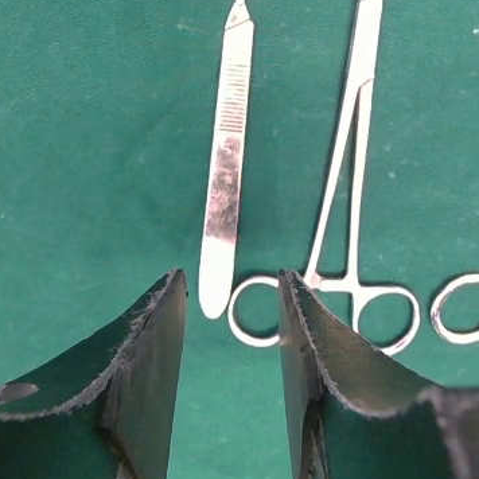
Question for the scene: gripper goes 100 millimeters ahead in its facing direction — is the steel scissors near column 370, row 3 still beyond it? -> No.
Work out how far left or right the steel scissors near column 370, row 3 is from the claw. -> Right: 0.039 meters.
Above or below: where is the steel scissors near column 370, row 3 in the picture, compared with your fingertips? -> Above.
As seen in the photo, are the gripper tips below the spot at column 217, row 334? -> No.
